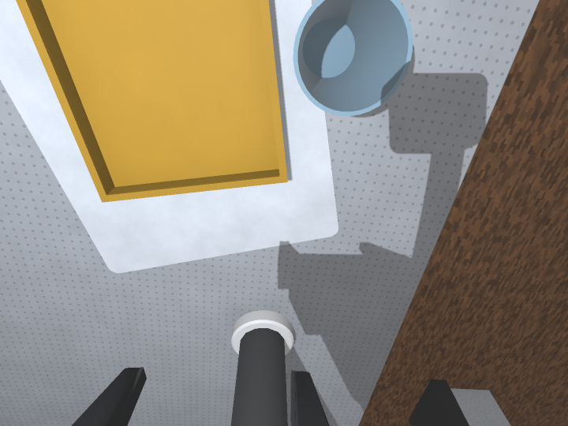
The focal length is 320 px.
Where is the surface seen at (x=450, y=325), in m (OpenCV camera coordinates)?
(0.942, 0.638, 1.817)

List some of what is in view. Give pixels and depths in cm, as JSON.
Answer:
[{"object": "tray", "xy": [165, 91], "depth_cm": 30.8}, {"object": "cup", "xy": [352, 54], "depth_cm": 29.7}]

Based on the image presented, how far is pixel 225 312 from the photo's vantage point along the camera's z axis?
1.496ft

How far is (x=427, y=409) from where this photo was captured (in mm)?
2056

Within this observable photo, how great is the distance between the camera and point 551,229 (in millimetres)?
1523

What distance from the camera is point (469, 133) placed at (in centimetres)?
34.2

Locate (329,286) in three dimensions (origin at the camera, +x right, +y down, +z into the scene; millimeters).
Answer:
(62, 101, 439)

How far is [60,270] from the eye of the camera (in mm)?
410

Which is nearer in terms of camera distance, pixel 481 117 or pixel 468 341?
pixel 481 117

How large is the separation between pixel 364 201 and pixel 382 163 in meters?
0.049

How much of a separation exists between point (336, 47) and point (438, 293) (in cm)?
169.7

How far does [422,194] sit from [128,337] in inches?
17.85

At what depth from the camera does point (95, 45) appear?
0.942ft

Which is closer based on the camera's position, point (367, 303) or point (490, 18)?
point (490, 18)

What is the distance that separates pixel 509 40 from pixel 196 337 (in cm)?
51.8

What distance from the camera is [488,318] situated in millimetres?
1800

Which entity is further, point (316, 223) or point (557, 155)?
point (557, 155)

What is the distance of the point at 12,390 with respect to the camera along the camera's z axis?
0.523 metres
